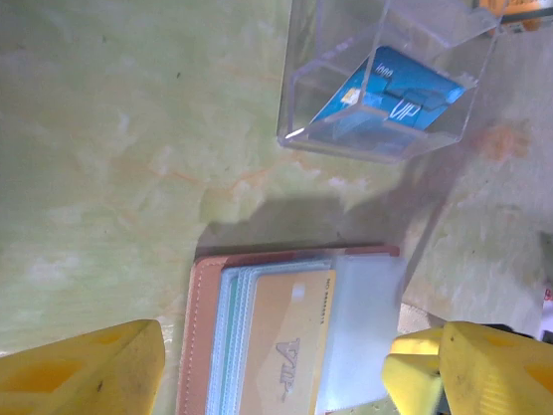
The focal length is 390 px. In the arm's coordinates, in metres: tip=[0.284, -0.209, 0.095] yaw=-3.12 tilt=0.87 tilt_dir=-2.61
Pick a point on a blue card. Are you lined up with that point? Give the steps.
Blue card: at (396, 100)
Spot straight below the gripper: (151, 249)
Gap right in the picture ≈ 0.116 m
Gap up in the picture ≈ 0.065 m
Picture right, in the arm's axes = (cos(yaw), sin(yaw)) = (cos(-3.12), sin(-3.12)) = (-1.000, -0.022)
Picture up, in the arm's axes = (-sin(yaw), cos(yaw)) = (0.022, -1.000)
Move = gap right × picture right + gap up × picture up = 0.116 × (-1.000, -0.022) + 0.065 × (0.022, -1.000) = (-0.115, -0.068) m
Target = tip + move = (0.284, -0.209) + (-0.115, -0.068) = (0.169, -0.277) m
Distance to move = √((-0.115)² + (-0.068)²) = 0.134 m
Lined up (within 0.02 m)? 0.134 ≥ 0.02, so no
